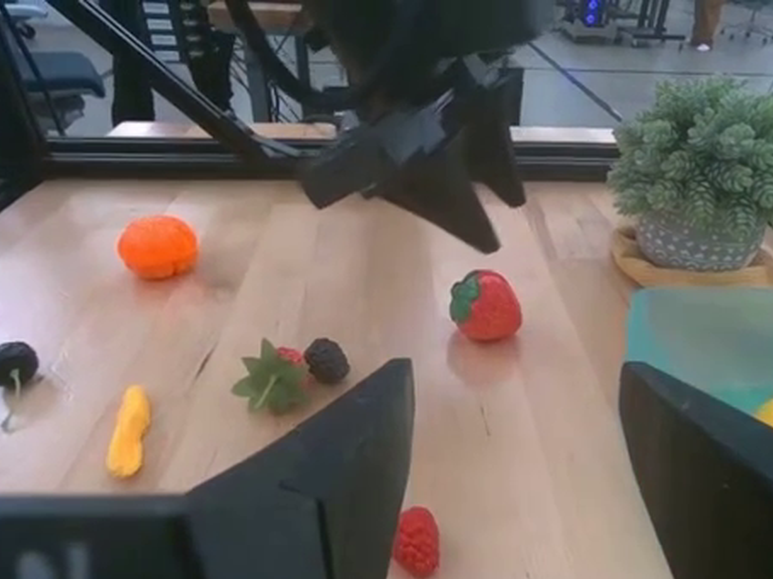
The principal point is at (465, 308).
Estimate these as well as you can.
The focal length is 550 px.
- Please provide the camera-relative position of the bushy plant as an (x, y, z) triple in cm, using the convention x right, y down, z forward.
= (16.9, -9.3, 36.0)
